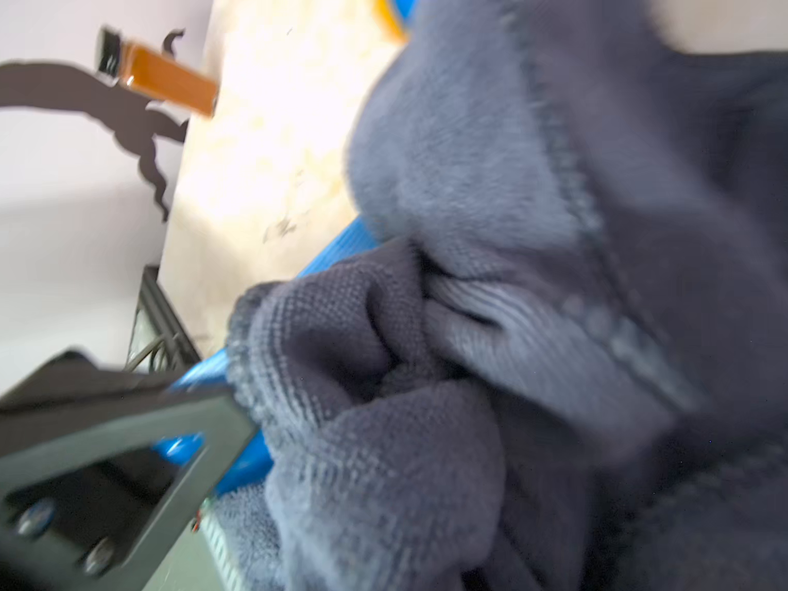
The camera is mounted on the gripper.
To grasp the amber jar, the gripper must open about 4.5 centimeters.
The distance from the camera to the amber jar is 35.2 centimeters.
